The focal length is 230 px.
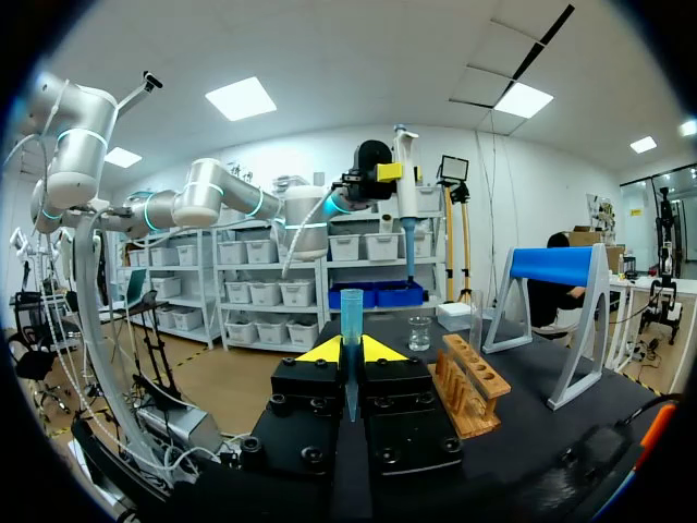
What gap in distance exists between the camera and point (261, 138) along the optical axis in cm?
271.1

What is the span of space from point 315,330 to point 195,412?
150.2 centimetres

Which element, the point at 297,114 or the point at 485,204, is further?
the point at 485,204

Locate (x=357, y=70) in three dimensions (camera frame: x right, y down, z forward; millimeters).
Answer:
(41, -1676, 1596)

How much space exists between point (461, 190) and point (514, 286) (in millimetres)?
1493

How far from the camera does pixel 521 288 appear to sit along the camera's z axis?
0.48 metres

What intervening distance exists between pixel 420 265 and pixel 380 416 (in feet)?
8.45

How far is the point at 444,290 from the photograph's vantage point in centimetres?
239.1

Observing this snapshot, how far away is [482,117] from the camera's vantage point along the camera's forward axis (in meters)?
2.16

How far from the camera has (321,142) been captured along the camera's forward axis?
2642mm

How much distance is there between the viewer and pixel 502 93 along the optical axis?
5.249ft

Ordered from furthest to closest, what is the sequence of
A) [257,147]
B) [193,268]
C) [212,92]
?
1. [257,147]
2. [193,268]
3. [212,92]

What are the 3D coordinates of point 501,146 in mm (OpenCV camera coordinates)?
(2092, -1524, 2483)

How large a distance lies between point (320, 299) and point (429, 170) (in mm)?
1933

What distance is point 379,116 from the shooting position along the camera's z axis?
2406 millimetres

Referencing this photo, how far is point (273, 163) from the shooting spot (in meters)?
2.67

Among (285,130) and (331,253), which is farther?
(285,130)

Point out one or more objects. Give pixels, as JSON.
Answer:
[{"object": "rack", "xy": [471, 381]}, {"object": "beaker", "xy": [419, 332]}]
